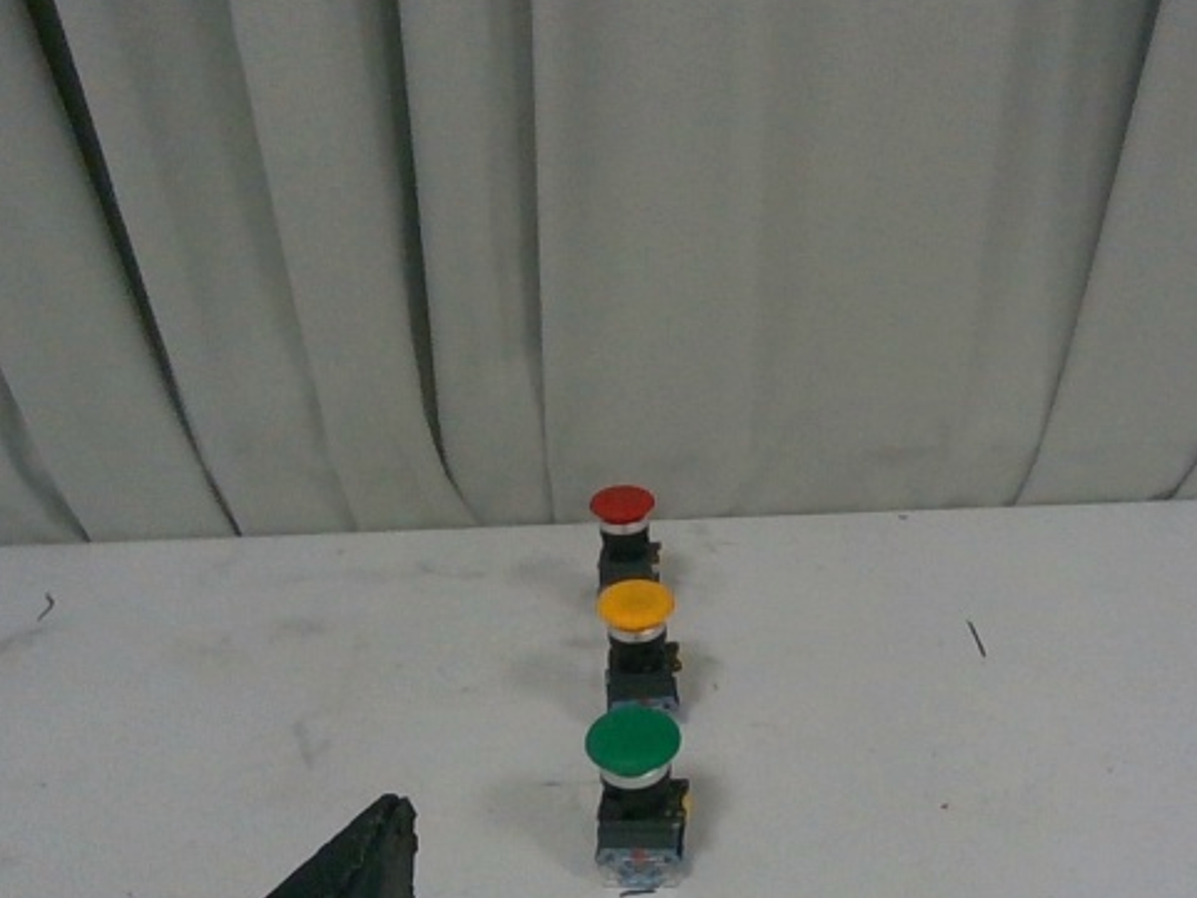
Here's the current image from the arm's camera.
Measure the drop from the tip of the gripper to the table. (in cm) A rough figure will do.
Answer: About 26 cm
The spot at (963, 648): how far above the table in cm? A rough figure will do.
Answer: About 0 cm
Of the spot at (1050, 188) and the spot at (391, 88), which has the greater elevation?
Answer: The spot at (391, 88)
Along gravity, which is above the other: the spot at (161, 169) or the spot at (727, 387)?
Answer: The spot at (161, 169)
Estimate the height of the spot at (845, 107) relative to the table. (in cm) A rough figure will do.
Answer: About 28 cm
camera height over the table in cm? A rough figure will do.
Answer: About 33 cm
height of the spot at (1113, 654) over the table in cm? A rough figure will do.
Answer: About 0 cm
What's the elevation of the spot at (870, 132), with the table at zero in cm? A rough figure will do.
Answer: About 26 cm
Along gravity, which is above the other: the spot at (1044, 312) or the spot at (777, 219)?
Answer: The spot at (777, 219)
